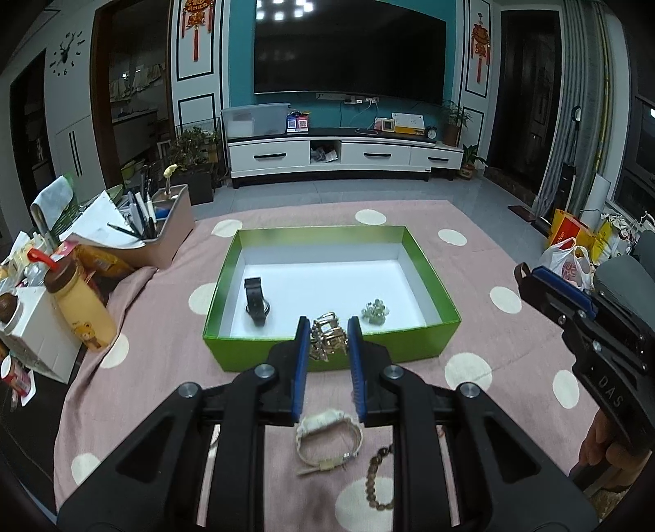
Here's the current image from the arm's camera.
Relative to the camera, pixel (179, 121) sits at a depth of 159.7 centimeters.
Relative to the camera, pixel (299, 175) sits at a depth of 190.0 centimeters.
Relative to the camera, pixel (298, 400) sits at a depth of 7.2 centimeters.
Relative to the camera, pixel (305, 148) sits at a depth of 173.6 centimeters.
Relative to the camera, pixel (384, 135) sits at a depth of 184.1 centimeters.
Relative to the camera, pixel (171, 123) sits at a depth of 158.5 centimeters.
